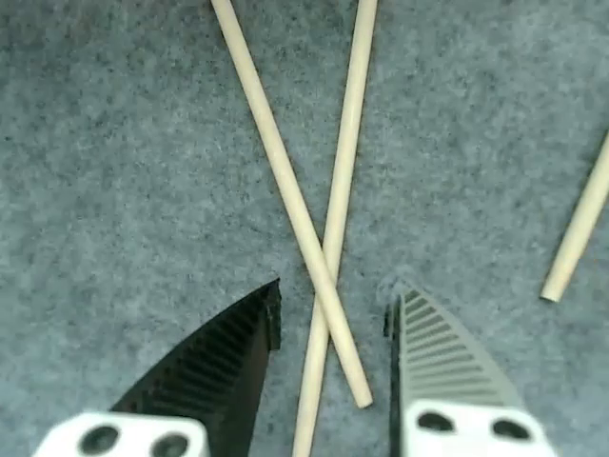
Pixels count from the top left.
pixel (254,328) observed depth	10.8 cm
pixel (485,103) to pixel (9,61) straight line	15.2 cm
viewer distance to pixel (485,103)	12.5 cm
closer: pixel (341,168) or pixel (152,390)	pixel (152,390)
